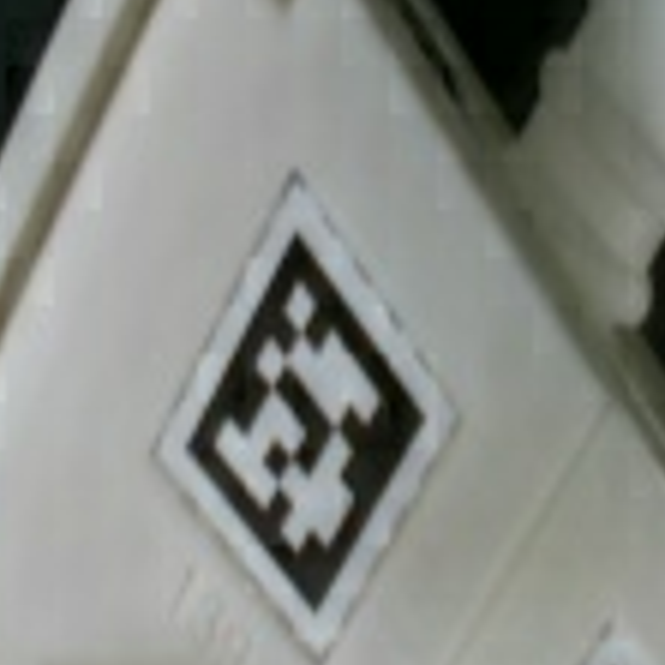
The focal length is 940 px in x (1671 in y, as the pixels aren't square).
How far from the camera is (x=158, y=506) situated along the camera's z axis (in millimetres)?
110

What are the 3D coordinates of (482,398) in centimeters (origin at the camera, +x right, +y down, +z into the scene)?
(1.7, 0.4, 10.7)

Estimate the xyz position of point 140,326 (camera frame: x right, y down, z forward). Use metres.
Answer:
(-0.021, 0.000, 0.105)

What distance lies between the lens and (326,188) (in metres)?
0.10

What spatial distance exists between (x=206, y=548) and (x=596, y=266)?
0.177 ft

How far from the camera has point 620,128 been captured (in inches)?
4.70

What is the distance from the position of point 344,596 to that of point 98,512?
0.03 metres

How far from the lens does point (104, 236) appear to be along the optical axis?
10.3 centimetres

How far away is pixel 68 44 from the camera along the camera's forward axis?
9.8 centimetres

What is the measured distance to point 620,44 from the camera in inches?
4.73

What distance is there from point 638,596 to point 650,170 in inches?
1.22

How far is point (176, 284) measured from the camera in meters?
0.10

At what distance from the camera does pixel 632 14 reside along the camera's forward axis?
120 mm

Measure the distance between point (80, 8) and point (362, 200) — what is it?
0.03m

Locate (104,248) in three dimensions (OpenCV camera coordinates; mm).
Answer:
(-24, -5, 103)

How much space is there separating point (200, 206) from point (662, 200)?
0.06 meters

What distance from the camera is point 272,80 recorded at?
0.10 m
